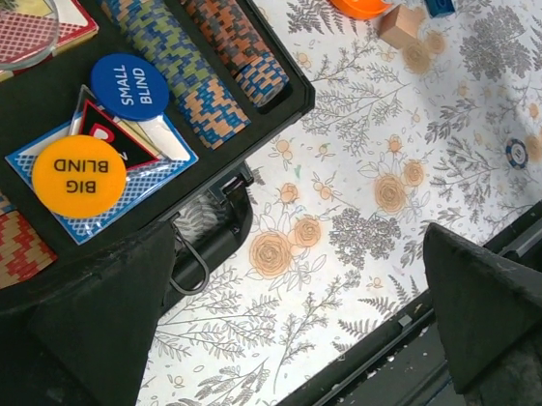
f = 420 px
**width of the wooden cube @ 400,23?**
1.7 in

**how far away is the yellow disc @ 78,171 from the camera in this shot**
9.3 in

**how far away is the blue disc @ 129,87 from the camera in this shot**
10.3 in

